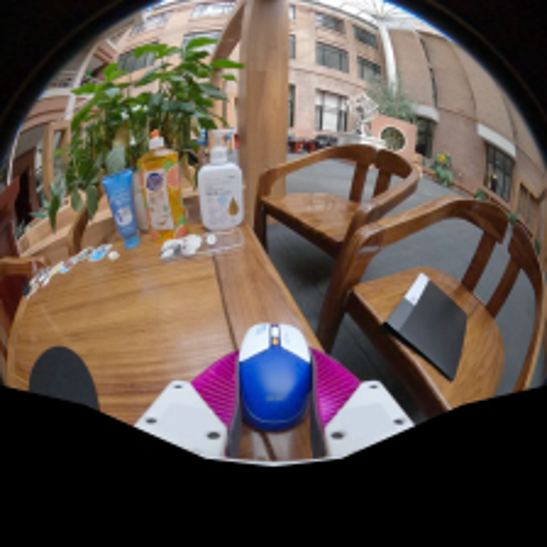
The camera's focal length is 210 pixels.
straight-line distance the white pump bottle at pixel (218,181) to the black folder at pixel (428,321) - 0.558 metres
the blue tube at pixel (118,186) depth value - 0.295 metres
